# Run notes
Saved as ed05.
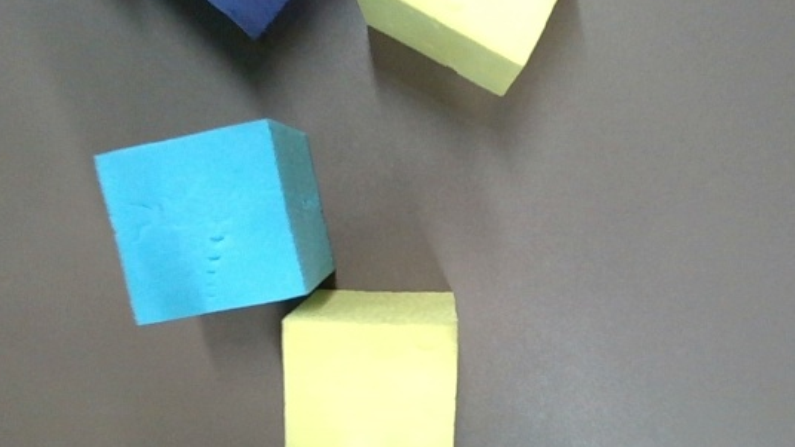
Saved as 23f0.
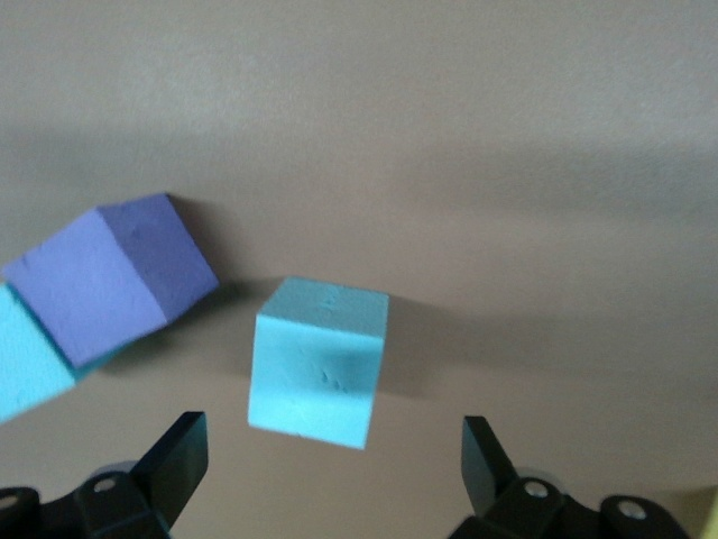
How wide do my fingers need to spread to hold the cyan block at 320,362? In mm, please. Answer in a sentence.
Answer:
The cyan block at 320,362 has a width of 59mm.
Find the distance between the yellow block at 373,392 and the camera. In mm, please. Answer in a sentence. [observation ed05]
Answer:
Along the camera's viewing axis, the yellow block at 373,392 is 197mm out.
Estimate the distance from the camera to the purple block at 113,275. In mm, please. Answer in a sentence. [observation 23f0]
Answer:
The depth at the purple block at 113,275 is 195mm.
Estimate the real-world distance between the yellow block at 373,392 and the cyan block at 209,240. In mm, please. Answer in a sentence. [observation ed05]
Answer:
A straight line from the yellow block at 373,392 to the cyan block at 209,240 would be 74mm long.
